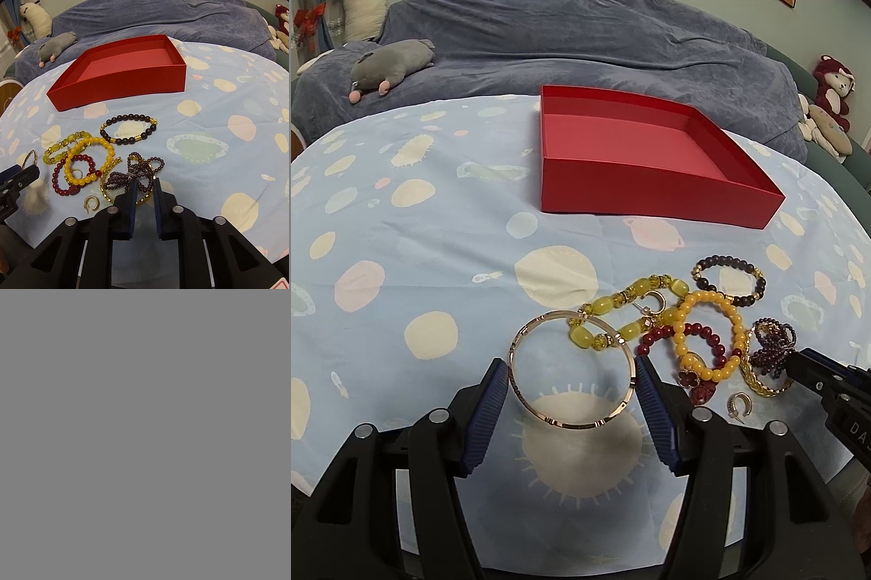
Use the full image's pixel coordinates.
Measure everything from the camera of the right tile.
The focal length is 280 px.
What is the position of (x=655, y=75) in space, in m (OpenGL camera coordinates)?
(0.337, 0.933, -0.898)

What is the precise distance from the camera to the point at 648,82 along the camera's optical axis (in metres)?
0.757

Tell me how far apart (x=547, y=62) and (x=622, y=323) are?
1073 mm

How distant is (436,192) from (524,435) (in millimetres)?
213

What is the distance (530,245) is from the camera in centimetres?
19.0

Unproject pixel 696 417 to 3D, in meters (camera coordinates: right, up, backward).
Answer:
(0.035, -0.038, -0.071)

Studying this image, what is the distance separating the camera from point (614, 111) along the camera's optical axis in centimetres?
34.4

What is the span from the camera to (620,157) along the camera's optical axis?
28.3cm

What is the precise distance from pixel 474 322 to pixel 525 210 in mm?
102

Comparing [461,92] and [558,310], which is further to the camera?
[461,92]

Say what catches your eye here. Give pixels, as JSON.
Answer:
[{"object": "gold bangle", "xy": [571, 370]}]

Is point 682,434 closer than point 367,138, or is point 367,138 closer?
point 682,434

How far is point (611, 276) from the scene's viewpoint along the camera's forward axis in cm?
18.5

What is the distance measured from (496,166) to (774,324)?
291 millimetres

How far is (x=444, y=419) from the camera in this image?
0.223 feet

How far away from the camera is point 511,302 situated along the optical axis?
0.164 m

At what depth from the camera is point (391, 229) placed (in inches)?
7.28

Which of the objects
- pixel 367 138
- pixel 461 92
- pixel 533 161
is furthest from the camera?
pixel 461 92
